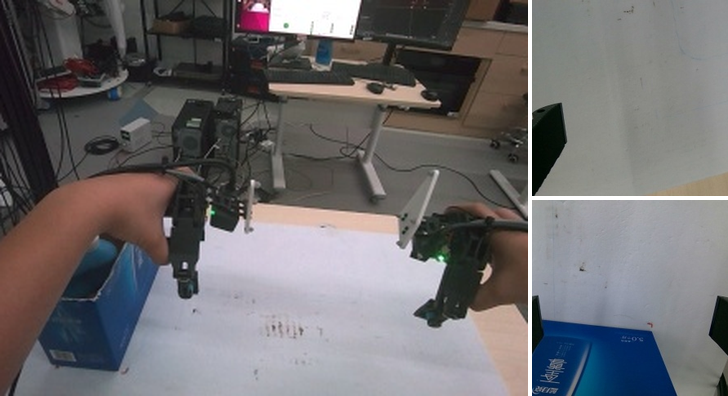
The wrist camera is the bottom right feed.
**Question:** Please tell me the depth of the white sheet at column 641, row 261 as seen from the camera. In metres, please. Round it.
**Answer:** 0.25 m

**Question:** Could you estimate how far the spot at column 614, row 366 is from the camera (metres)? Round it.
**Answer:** 0.20 m

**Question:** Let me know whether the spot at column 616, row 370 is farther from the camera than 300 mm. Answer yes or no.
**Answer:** No

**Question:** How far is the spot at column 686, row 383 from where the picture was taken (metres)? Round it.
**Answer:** 0.33 m

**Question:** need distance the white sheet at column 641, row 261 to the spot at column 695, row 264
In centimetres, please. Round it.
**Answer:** 8 cm

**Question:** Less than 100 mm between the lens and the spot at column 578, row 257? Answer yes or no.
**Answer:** No

